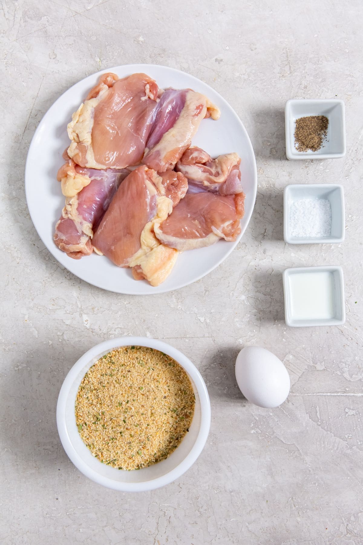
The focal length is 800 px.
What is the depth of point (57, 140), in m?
0.70
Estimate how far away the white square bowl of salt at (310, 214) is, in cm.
71.5
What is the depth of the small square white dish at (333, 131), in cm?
71.5
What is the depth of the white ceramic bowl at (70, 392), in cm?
66.2
